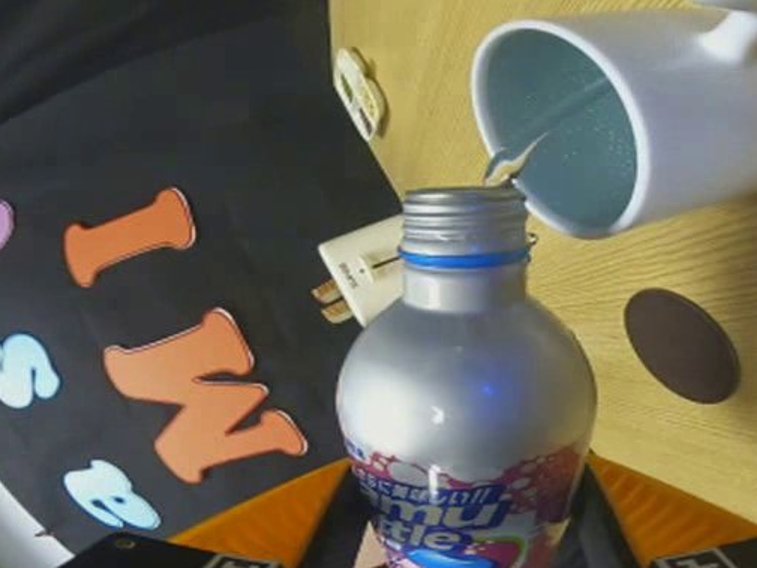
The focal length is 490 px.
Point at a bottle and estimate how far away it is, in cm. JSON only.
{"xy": [463, 391], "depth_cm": 9.6}
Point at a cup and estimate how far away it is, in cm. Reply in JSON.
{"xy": [690, 104], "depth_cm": 7.5}
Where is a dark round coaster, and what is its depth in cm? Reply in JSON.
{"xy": [684, 346], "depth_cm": 21.9}
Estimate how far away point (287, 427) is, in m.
0.71
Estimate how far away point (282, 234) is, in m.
0.69
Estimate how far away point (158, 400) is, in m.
0.66
